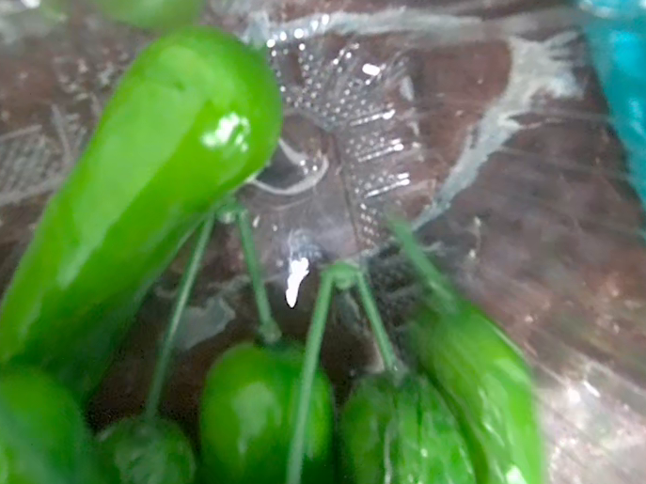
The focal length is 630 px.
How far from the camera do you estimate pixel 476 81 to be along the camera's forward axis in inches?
4.38

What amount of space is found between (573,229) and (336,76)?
0.055 m

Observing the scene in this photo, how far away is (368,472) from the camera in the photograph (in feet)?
0.319

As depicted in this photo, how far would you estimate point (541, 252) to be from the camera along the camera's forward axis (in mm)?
124

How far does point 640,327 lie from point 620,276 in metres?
0.012

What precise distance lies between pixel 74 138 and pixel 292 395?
0.165 feet

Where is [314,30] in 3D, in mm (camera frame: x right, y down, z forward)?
(-2, -33, 101)

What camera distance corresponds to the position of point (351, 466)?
10.0 cm

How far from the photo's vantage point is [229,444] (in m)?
0.097

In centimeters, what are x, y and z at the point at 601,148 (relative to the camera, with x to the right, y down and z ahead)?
(5.2, -1.7, 12.1)

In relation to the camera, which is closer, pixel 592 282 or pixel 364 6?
pixel 364 6

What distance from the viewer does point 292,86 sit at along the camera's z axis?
103 millimetres

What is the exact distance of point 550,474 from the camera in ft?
0.454

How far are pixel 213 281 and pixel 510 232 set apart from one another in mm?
55

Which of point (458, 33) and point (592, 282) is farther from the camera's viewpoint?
point (592, 282)

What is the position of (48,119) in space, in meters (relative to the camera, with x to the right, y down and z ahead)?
(-0.043, -0.018, 0.094)

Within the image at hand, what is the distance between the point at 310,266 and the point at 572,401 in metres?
0.062

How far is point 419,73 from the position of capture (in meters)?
0.108

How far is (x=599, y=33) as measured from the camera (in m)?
0.113
